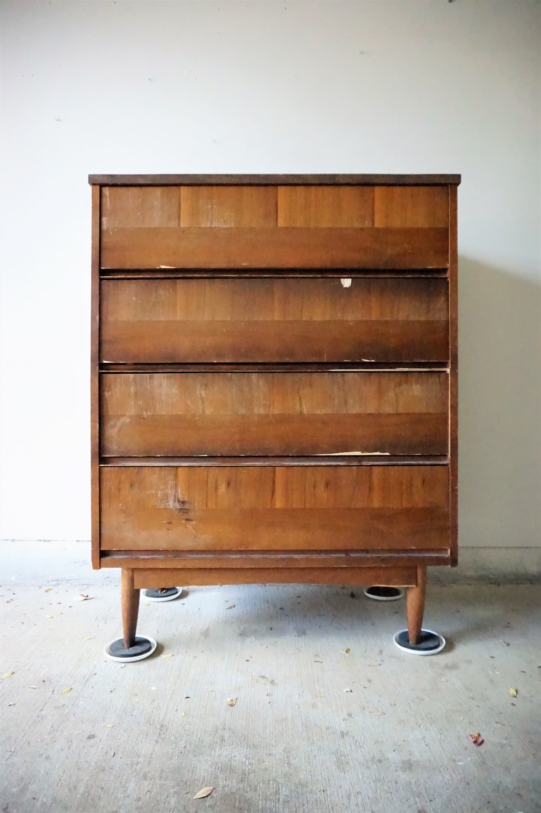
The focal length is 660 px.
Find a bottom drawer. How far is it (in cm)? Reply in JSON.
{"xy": [274, 506], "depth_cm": 155.1}
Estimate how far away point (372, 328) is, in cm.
153.5
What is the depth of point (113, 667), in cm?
158.0
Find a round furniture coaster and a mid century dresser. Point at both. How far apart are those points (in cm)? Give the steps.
Round furniture coaster: at (132, 651), depth ≈ 162.7 cm
Mid century dresser: at (274, 383), depth ≈ 154.5 cm
Gap in the image plane ≈ 75.1 cm
Depth gap = 162.7 - 154.5 = 8.2 cm
Distance = sqrt(gap in the image plane^2 + depth gap^2) = sqrt(75.1^2 + 8.2^2) = 75.5 cm
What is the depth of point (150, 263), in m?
1.534
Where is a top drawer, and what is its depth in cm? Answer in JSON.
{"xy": [274, 227], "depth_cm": 153.2}
